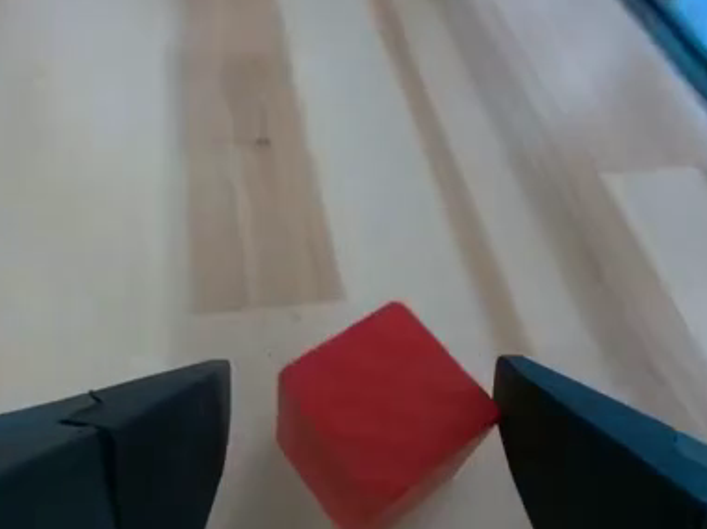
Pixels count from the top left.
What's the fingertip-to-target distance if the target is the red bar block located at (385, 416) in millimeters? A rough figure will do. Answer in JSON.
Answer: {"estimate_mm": 11}
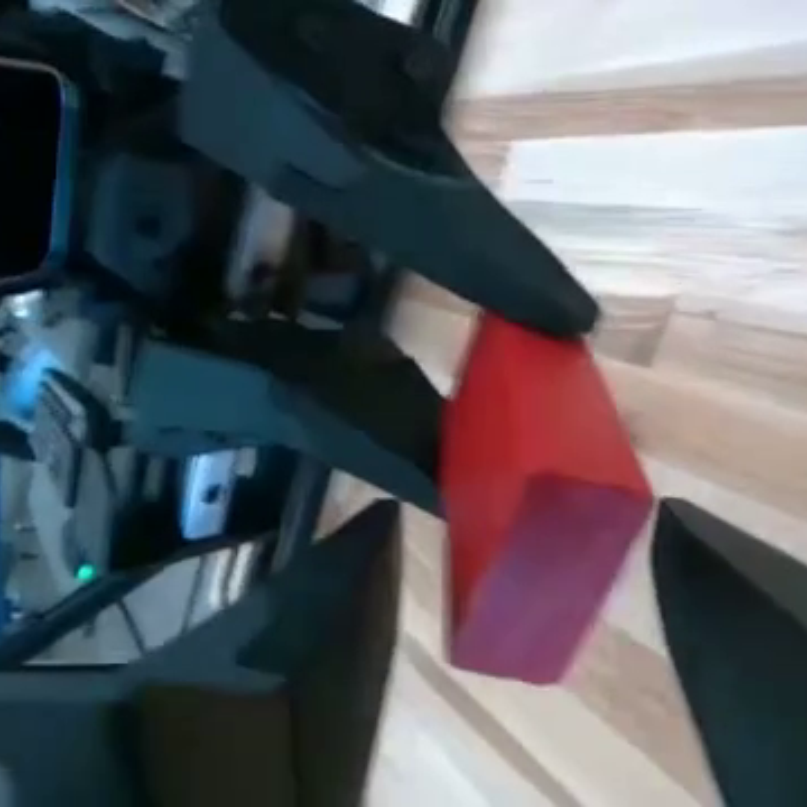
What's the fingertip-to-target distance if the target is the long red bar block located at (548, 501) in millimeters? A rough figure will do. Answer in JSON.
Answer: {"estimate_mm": 24}
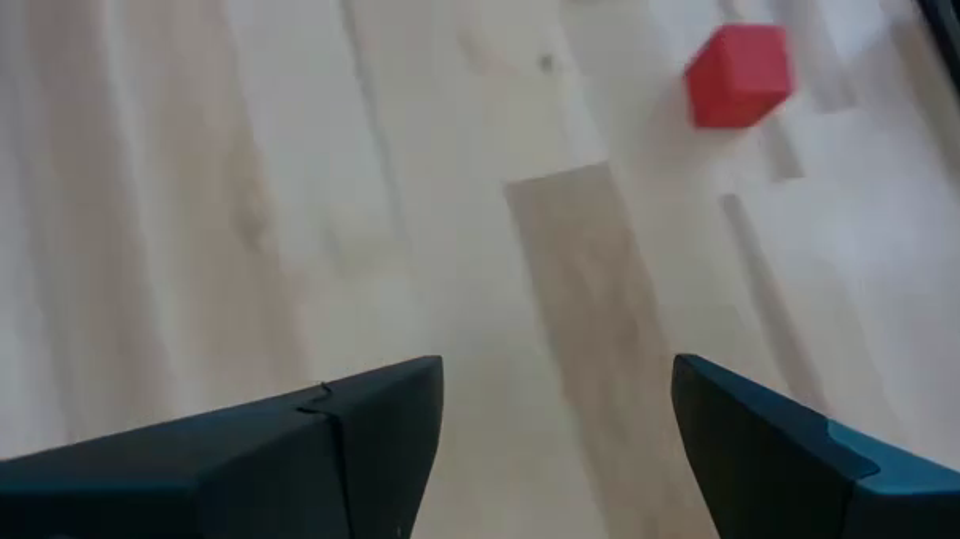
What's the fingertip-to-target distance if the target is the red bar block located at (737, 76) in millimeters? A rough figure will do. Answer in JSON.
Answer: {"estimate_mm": 155}
